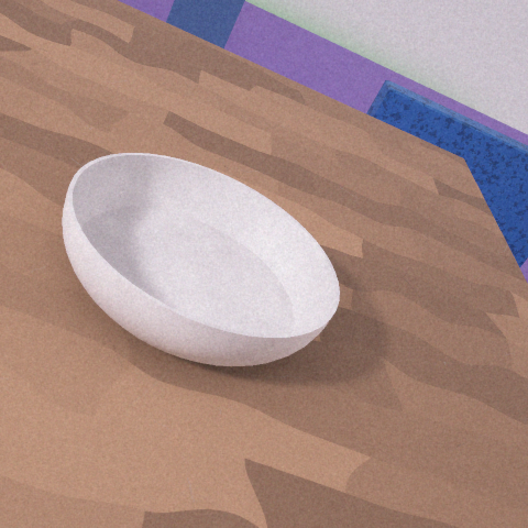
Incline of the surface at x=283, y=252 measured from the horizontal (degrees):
66
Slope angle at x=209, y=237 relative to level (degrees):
0
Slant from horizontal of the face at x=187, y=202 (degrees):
59
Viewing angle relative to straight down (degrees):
61
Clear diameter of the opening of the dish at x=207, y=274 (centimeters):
13
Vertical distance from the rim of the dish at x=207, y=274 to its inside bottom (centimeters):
3
